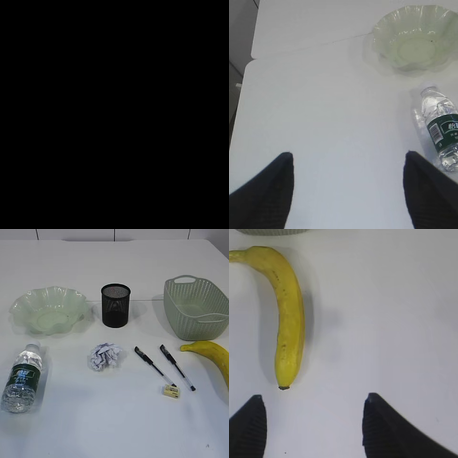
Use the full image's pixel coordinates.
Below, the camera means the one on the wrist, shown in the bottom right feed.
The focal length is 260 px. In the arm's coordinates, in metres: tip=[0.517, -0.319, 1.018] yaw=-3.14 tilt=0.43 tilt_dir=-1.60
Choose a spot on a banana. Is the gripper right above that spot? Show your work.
Banana: pixel (289, 309)
Going straight down, the gripper lands at: (307, 366)
Offset right in the picture ≈ -0.022 m
Offset up in the picture ≈ 0.072 m
Picture right, in the arm's axes = (cos(yaw), sin(yaw)) = (cos(-3.14), sin(-3.14)) = (-1.000, -0.002)
Picture up, in the arm's axes = (-sin(yaw), cos(yaw)) = (0.002, -1.000)
Move = offset right · picture right + offset up · picture up = -0.022 · (-1.000, -0.002) + 0.072 · (0.002, -1.000) = (0.022, -0.072) m
Goal = tip + move = (0.517, -0.319) + (0.022, -0.072) = (0.539, -0.391) m
Length of the move = √(0.022² + (-0.072)²) = 0.075 m
Lined up (within 0.02 m)? 0.075 ≥ 0.02, so no
